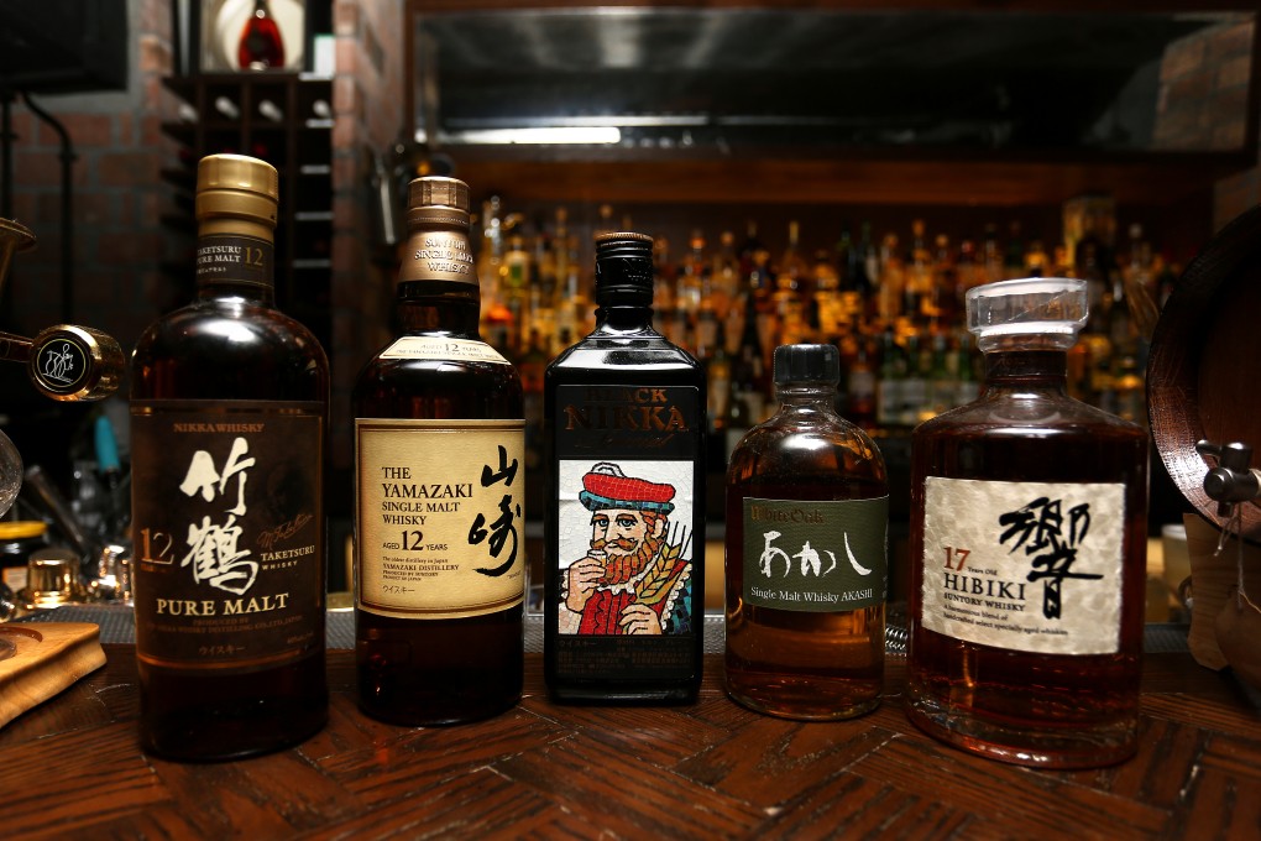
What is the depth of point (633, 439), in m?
0.574
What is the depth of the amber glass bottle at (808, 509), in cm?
55.4
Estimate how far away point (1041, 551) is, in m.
0.482
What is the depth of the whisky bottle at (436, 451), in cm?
53.9
